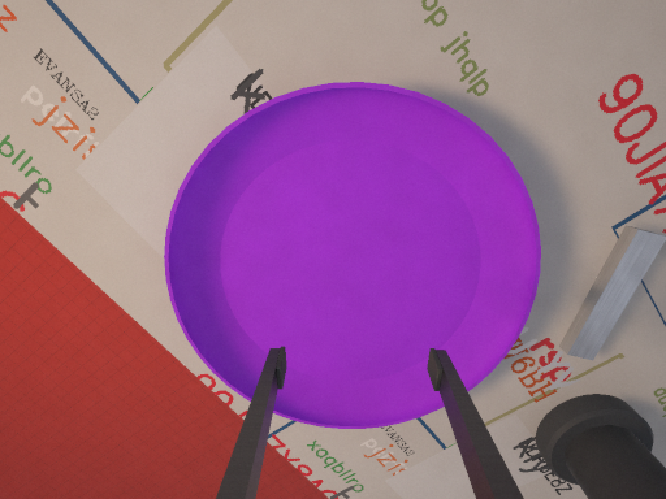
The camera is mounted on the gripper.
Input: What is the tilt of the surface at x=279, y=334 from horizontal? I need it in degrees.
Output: 0 degrees
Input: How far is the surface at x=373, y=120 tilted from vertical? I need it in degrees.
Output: 69 degrees
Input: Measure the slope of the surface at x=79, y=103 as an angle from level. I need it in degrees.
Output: 0 degrees
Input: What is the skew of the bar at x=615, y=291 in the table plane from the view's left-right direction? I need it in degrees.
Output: 77 degrees
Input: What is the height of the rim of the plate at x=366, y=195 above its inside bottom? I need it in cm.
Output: 2.0 cm
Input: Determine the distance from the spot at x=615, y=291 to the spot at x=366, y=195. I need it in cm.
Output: 20.1 cm
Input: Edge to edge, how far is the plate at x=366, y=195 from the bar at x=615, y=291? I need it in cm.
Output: 5.4 cm
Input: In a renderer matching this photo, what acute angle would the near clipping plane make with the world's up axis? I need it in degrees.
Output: 71 degrees
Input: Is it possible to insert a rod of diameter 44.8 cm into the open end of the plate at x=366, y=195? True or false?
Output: False
